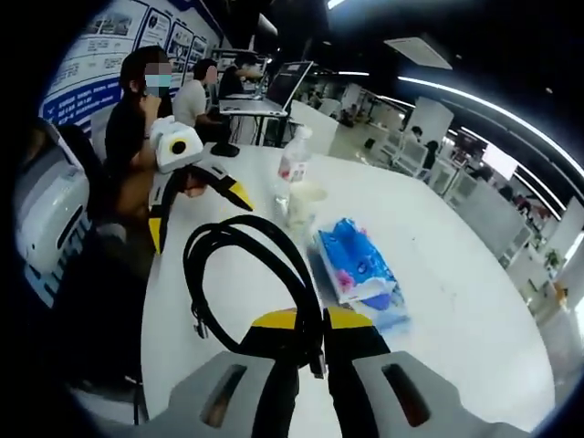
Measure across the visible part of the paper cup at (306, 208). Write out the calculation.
Actual size ≈ 9.3 cm
Opposite edges: (303, 229), (310, 181)
Size in pixels = √((310 - 303)² + (229 - 181)²) = 49 px
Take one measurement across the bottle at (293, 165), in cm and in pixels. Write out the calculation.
Actual size ≈ 5.2 cm
Opposite edges: (281, 161), (306, 169)
Size in pixels = √((306 - 281)² + (169 - 161)²) = 26 px
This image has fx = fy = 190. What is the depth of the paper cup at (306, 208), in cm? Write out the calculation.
Distance from the camera = focal length · actual size / size in pixels = 190 · 9.3 / 49 = 36.1 cm
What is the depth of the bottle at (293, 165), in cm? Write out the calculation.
Distance from the camera = focal length · actual size / size in pixels = 190 · 5.2 / 26 = 38.0 cm
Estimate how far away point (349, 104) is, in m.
4.696
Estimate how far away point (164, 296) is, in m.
0.200
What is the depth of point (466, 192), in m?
1.775
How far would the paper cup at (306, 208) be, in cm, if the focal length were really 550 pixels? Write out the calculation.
Distance from the camera = focal length · actual size / size in pixels = 550 · 9.3 / 49 = 104.4 cm
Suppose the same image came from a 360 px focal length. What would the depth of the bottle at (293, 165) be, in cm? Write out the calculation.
Distance from the camera = focal length · actual size / size in pixels = 360 · 5.2 / 26 = 72.0 cm
